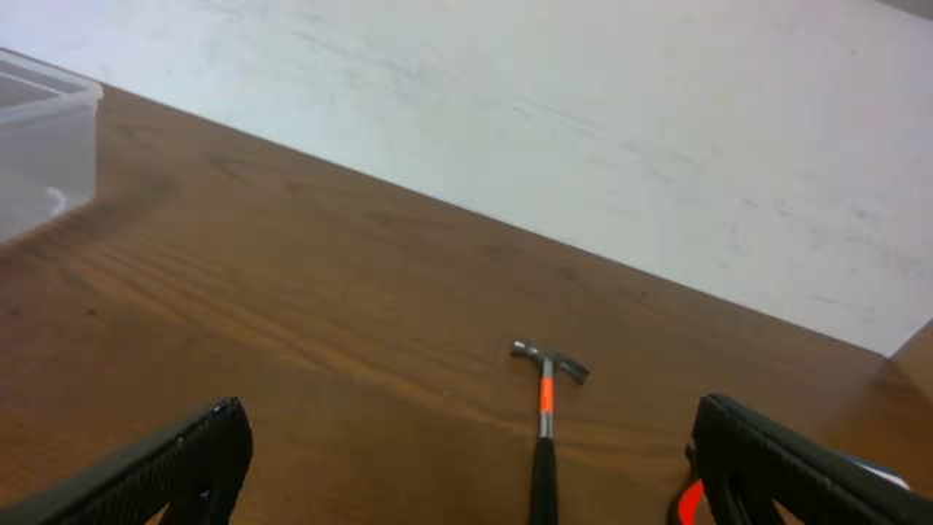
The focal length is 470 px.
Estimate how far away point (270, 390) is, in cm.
29.6
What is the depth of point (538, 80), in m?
0.53
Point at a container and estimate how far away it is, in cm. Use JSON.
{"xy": [37, 161], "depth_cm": 32.2}
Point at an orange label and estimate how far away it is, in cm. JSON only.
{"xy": [545, 379], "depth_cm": 36.8}
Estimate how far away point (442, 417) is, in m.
0.32
